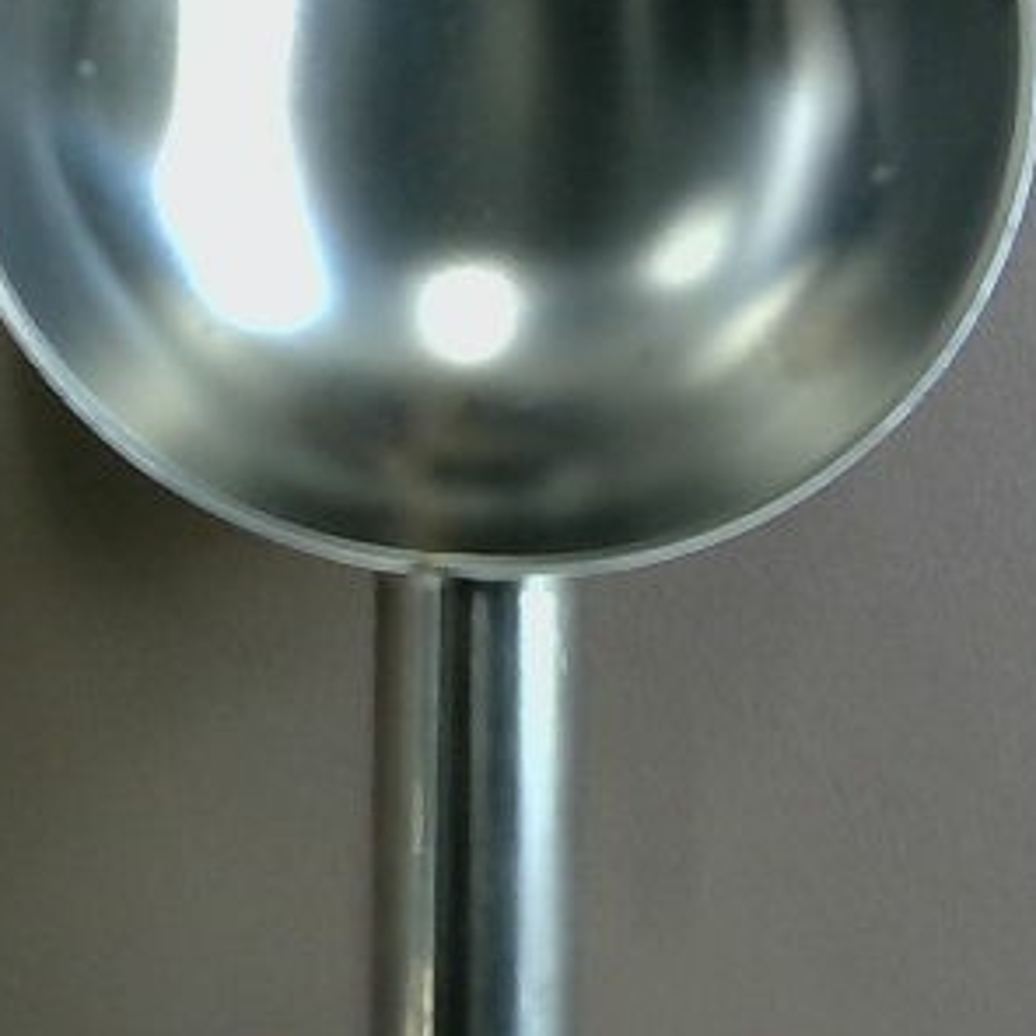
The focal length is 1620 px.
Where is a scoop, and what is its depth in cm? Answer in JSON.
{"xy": [484, 43], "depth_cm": 15.5}
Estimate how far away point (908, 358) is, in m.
0.14
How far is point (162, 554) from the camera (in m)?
0.18
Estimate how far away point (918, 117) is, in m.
0.15
